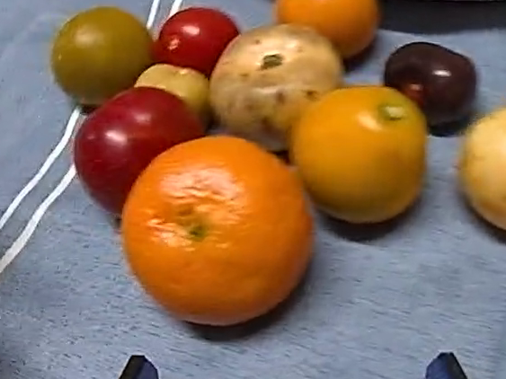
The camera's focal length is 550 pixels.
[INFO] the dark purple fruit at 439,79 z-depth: 17 centimetres
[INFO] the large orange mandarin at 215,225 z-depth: 12 centimetres
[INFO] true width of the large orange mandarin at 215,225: 4 centimetres
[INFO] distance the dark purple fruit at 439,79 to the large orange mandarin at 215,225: 9 centimetres
